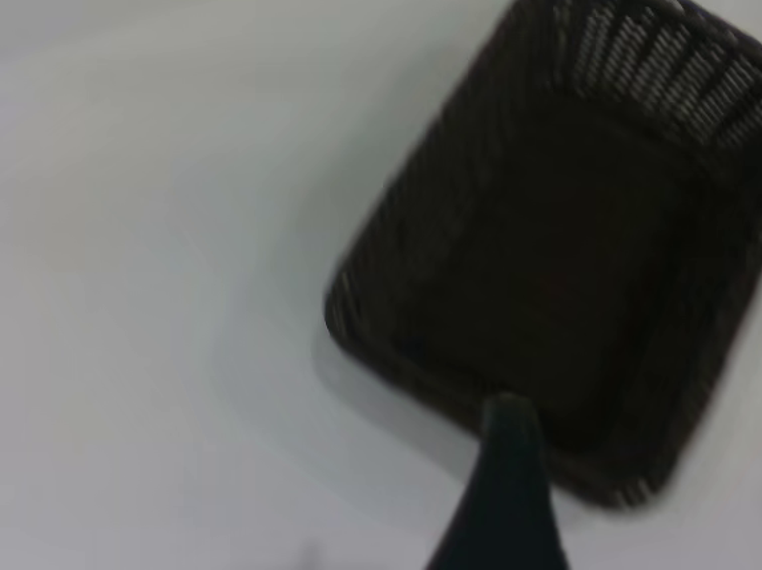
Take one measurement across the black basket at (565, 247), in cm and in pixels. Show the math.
Real size: about 19.9 cm
Opposite edges: (435, 121), (743, 310)
Size in pixels = sqrt((743 - 435)^2 + (310 - 121)^2) = 361 px
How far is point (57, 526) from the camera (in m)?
0.469
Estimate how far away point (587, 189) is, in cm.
56.8
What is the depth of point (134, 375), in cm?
50.4
